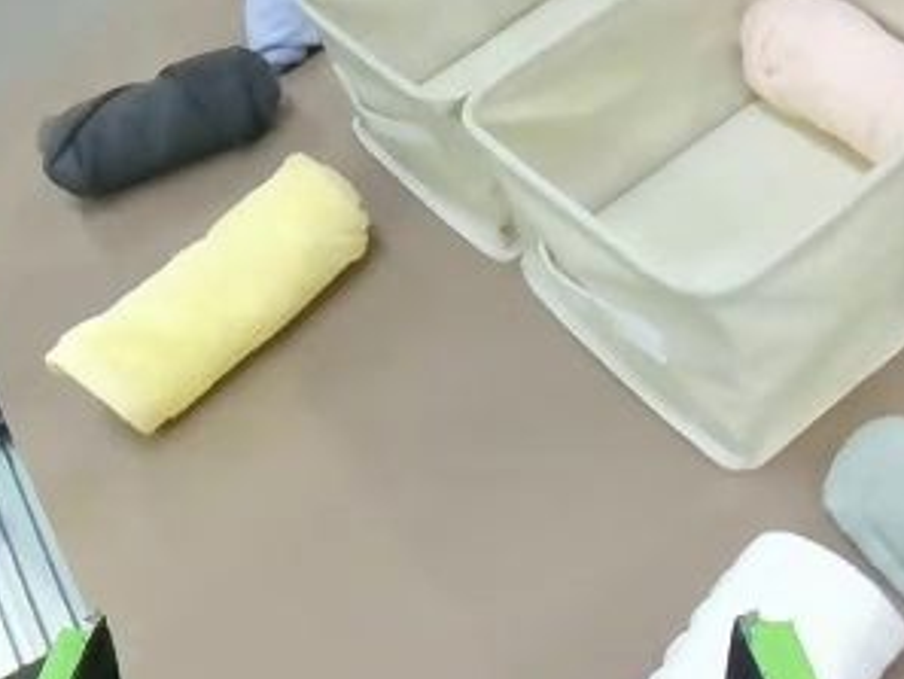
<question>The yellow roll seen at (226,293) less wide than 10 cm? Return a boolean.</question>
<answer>True</answer>
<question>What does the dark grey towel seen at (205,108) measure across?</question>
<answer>The dark grey towel seen at (205,108) measures 7.6 cm across.</answer>
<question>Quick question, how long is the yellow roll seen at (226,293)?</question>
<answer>In the real world, the longest dimension of the yellow roll seen at (226,293) is about 21.7 cm.</answer>
